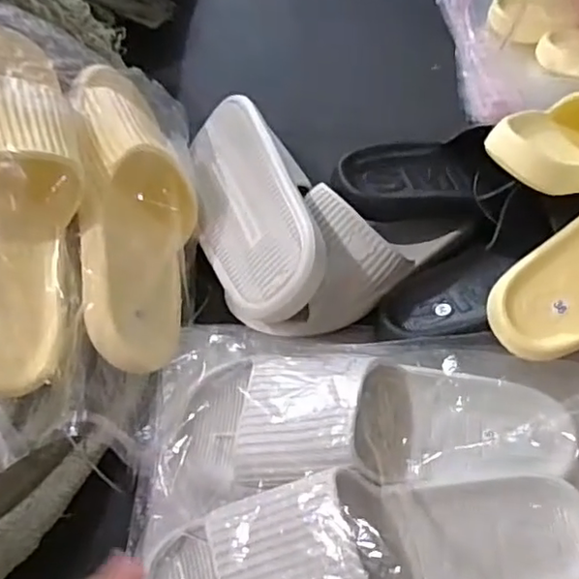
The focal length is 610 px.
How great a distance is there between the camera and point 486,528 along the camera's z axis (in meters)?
0.360

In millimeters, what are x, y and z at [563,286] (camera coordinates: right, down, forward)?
(209, 0, 446)

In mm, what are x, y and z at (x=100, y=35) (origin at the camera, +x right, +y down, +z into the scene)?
(-159, -212, 580)

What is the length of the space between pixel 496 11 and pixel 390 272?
0.445m

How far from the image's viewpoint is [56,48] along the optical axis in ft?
1.652

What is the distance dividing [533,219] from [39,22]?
43.0 centimetres

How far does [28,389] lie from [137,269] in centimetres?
11.6

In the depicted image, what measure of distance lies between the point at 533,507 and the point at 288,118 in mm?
508

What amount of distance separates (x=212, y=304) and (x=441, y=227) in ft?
0.750

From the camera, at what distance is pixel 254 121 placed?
0.575m

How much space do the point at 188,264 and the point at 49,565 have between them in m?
0.257

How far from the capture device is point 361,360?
413 mm

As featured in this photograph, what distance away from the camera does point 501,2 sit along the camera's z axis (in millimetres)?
770

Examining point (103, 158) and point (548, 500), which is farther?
point (103, 158)

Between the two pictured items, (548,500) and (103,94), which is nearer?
(548,500)

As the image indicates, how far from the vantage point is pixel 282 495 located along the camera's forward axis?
0.342 metres

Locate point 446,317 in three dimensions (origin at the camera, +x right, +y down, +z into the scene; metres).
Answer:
(0.134, 0.026, 0.499)

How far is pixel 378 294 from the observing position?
51.6 cm

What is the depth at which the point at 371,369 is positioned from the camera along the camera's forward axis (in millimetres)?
399

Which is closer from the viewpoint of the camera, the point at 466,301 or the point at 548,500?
the point at 548,500

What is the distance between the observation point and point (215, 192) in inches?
22.46
